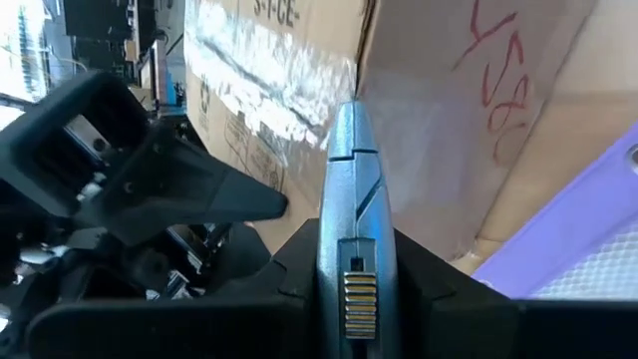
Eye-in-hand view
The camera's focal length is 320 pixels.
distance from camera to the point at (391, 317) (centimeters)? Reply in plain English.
That's 6.3 centimetres.
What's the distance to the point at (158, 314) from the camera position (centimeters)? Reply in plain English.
Around 3.4 centimetres.
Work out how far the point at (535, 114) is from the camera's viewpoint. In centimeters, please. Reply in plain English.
I'd estimate 16.5 centimetres.
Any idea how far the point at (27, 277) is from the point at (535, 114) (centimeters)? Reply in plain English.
approx 27.4 centimetres
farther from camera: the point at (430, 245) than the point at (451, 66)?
yes
